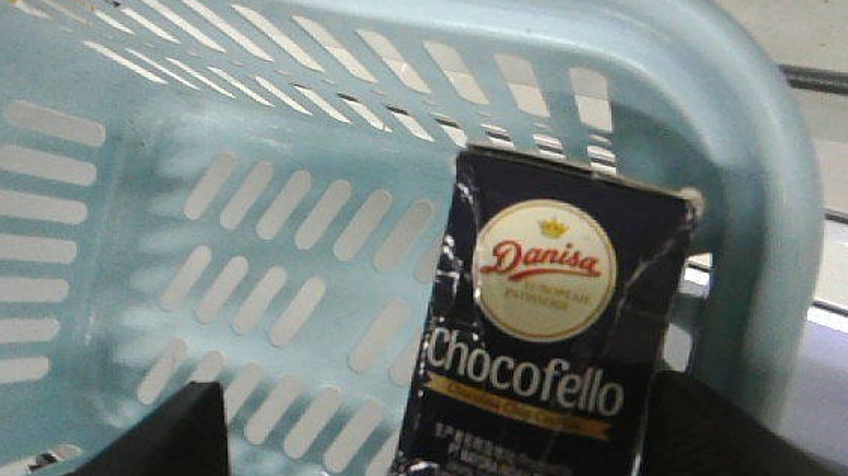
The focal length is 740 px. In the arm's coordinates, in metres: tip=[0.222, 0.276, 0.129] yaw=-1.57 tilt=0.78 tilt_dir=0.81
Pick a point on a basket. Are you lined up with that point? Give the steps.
Basket: pixel (176, 211)
Spot straight below the gripper: (433, 432)
Error right in the image ≈ -0.202 m
Error up in the image ≈ 0.070 m
Image right, in the arm's axes = (cos(yaw), sin(yaw)) = (cos(-1.57), sin(-1.57)) = (0.001, -1.000)
Image up, in the arm's axes = (-sin(yaw), cos(yaw)) = (1.000, 0.001)
Move = error right · image right + error up · image up = -0.202 · (0.001, -1.000) + 0.070 · (1.000, 0.001) = (0.070, 0.202) m
Goal = tip + move = (0.222, 0.276) + (0.070, 0.202) = (0.292, 0.478) m
Distance to move = √(0.070² + 0.202²) = 0.214 m
Lined up (within 0.02 m)? 0.214 ≥ 0.02, so no
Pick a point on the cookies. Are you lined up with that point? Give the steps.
Cookies: pixel (530, 407)
Spot straight below the gripper: (433, 432)
Error right in the image ≈ 0.017 m
Error up in the image ≈ 0.005 m
Image right, in the arm's axes = (cos(yaw), sin(yaw)) = (cos(-1.57), sin(-1.57)) = (0.001, -1.000)
Image up, in the arm's axes = (-sin(yaw), cos(yaw)) = (1.000, 0.001)
Move = error right · image right + error up · image up = 0.017 · (0.001, -1.000) + 0.005 · (1.000, 0.001) = (0.005, -0.017) m
Goal = tip + move = (0.222, 0.276) + (0.005, -0.017) = (0.227, 0.259) m
Distance to move = √(0.005² + (-0.017)²) = 0.018 m
Lined up (within 0.02 m)? 0.018 < 0.02, so yes
